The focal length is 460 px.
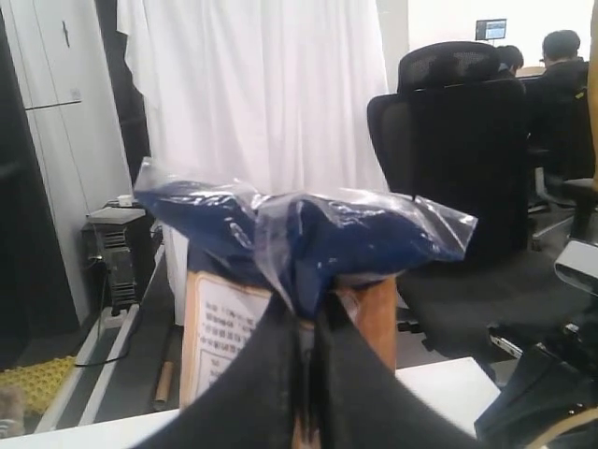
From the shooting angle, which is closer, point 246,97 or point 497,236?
point 497,236

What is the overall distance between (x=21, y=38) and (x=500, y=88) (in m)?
2.091

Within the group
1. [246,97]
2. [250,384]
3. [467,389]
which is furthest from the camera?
[246,97]

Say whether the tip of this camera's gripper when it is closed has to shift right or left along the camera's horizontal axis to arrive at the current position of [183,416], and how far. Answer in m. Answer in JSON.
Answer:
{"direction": "left", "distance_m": 0.018}

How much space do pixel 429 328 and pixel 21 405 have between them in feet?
5.336

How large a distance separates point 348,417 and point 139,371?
2.277 metres

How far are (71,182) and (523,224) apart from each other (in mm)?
2213

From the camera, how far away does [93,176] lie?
280.1 centimetres

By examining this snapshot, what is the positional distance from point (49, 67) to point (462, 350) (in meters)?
2.381

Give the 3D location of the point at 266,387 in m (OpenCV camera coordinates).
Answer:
(-0.005, 0.030, 0.075)

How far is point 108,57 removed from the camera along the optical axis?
3229 millimetres

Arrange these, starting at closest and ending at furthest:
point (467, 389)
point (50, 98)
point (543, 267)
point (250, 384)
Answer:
1. point (250, 384)
2. point (467, 389)
3. point (543, 267)
4. point (50, 98)

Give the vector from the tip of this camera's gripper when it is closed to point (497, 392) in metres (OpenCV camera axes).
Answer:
(0.250, 0.206, 0.467)

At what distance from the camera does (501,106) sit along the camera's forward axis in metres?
1.428

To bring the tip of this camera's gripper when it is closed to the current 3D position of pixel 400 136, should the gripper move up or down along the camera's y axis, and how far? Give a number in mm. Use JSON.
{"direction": "up", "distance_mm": 238}

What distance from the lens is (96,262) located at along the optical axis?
263.1 cm

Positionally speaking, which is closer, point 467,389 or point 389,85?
point 467,389

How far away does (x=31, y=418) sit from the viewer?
180.8 cm

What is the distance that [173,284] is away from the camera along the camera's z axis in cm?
233.5

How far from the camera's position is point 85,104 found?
110.44 inches

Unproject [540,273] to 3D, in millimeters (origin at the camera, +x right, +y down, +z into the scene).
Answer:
(689, 199, 1321)

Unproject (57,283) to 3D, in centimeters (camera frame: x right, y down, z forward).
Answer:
(-123.3, 41.1, 237.4)

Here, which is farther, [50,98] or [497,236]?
[50,98]

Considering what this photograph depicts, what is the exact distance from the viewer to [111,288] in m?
2.668

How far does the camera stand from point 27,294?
7.826ft

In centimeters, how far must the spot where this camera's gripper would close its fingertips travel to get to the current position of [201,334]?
3.1

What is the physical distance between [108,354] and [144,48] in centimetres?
145.4
